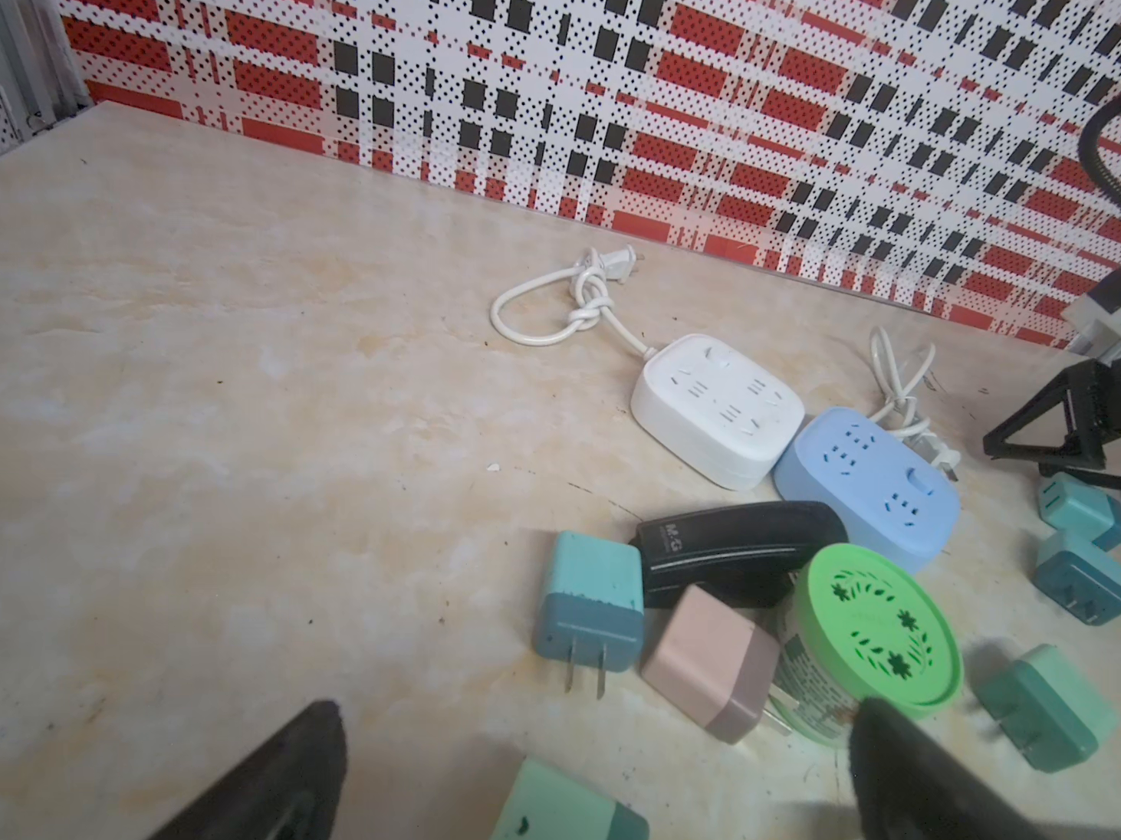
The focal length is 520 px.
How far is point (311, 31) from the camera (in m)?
0.437
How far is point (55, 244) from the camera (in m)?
0.293
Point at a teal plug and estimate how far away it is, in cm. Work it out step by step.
Pixel: (590, 596)
Edges: (541, 605), (643, 628)
Size in the image = √((643 - 541)² + (628 - 605)²) = 105 px
Actual size ≈ 4.2 cm
Depth = focal length · actual size / size in the image = 520 · 4.2 / 105 = 20.8 cm
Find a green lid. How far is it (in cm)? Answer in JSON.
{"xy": [877, 627], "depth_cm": 21.1}
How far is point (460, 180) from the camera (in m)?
0.536
